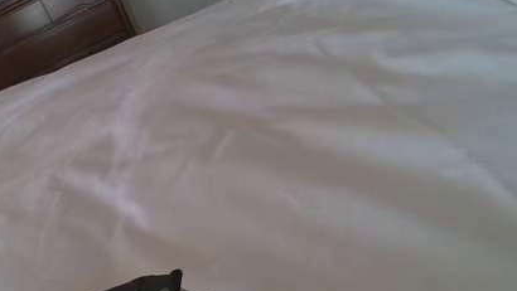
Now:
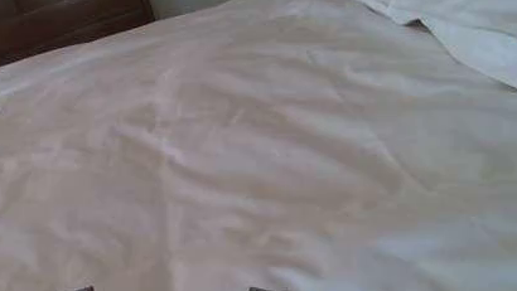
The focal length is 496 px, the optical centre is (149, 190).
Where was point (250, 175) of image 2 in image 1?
[250, 245]
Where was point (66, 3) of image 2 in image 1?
[44, 36]
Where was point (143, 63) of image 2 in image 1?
[106, 86]
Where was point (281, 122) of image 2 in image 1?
[292, 146]
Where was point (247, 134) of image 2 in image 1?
[241, 170]
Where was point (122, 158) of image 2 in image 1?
[61, 224]
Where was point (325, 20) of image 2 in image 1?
[331, 2]
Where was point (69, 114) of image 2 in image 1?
[11, 161]
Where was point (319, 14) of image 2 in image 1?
out of view
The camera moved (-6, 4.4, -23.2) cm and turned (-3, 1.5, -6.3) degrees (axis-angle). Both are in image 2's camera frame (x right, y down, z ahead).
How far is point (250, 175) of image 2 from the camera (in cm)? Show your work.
Same point in image 1: (250, 245)
Lens distortion: small
Corrected for the turn = (250, 245) rotated by (3, -1.5, 6.3) degrees = (231, 229)
Disparity in y = 229 - 175 = 54 px
Pixels from centre = 229 - 190 = 39 px
Depth = (focal length * move down - pixels from centre * move ahead) / disparity = (496 * 4.4 - 39 * (-23.2)) / 54 = (2182.4 - (-904.8)) / 54 = 3087.2 / 54 = 57.2 cm
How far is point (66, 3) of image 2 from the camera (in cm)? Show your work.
Same point in image 1: (44, 36)
Lens distortion: small
Corrected for the turn = (44, 36) rotated by (3, -1.5, 6.3) degrees = (48, -6)
Disparity in x = 48 - 66 = -18 px
Pixels from centre = 48 - 149 = -101 px
Depth = (focal length * move right - pixels from centre * move ahead) / disparity = (496 * (-6) - (-101) * (-23.2)) / (-18) = (-2976 - 2343.2) / (-18) = -5319.2 / (-18) = 295.5 cm
